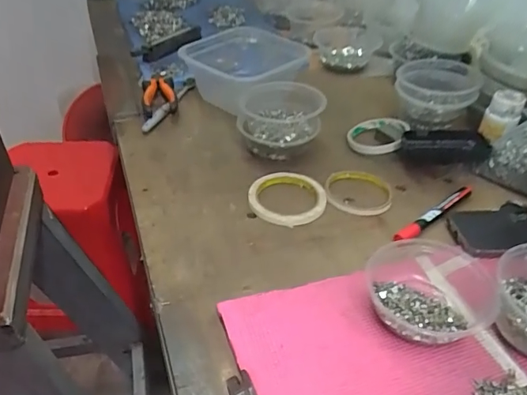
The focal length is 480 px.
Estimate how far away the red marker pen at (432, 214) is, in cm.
57.6
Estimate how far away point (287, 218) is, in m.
0.607
